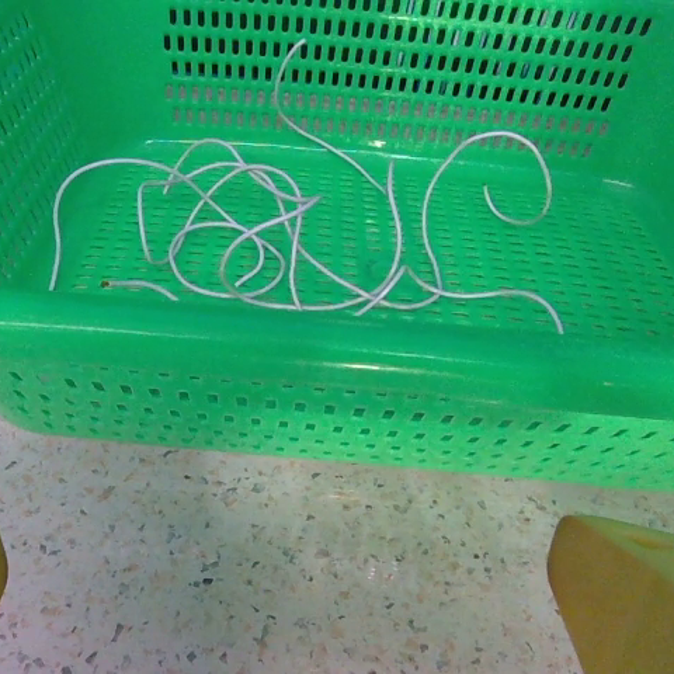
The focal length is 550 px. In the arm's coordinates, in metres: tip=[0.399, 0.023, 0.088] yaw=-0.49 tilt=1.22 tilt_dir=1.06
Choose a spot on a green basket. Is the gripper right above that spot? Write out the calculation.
Green basket: at (308, 381)
Where the gripper would land: (257, 664)
Error right in the picture ≈ 0.005 m
Error up in the picture ≈ 0.024 m
Picture right, in the arm's axes = (cos(yaw), sin(yaw)) = (cos(-0.49), sin(-0.49)) = (0.882, -0.471)
Picture up, in the arm's axes = (-sin(yaw), cos(yaw)) = (0.471, 0.882)
Move = error right × picture right + error up × picture up = 0.005 × (0.882, -0.471) + 0.024 × (0.471, 0.882) = (0.016, 0.019) m
New position = tip + move = (0.399, 0.023) + (0.016, 0.019) = (0.415, 0.042) m
Distance to move = √(0.016² + 0.019²) = 0.025 m
Lined up (within 0.02 m)? 0.025 ≥ 0.02, so no
